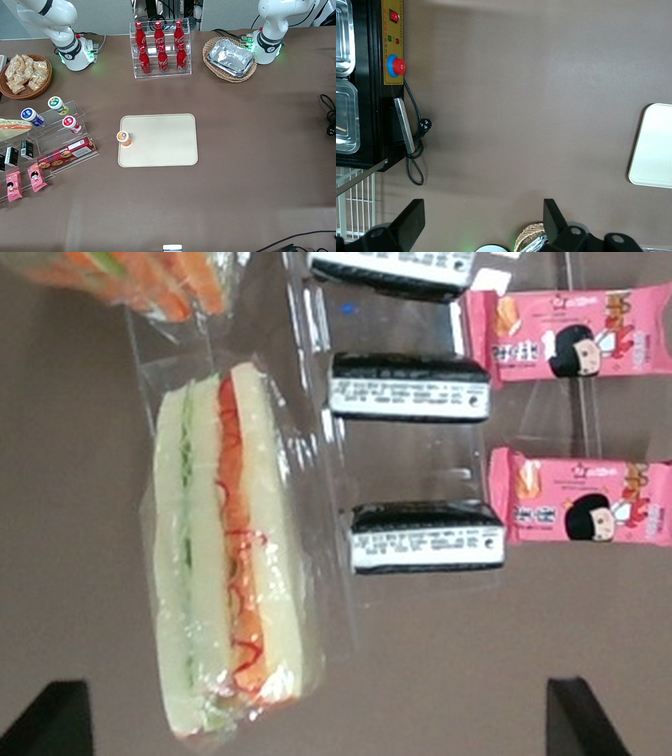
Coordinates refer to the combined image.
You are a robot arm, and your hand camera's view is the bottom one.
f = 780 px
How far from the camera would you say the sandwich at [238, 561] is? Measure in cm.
28.7 cm, roughly.
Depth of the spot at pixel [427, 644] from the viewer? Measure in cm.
53.4 cm.
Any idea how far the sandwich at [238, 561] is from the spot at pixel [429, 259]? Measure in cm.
Around 15.5 cm.
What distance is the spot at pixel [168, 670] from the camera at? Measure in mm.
It's roughly 273 mm from the lens.
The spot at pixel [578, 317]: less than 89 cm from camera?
Yes
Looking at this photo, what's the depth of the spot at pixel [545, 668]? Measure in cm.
It's about 53.9 cm away.
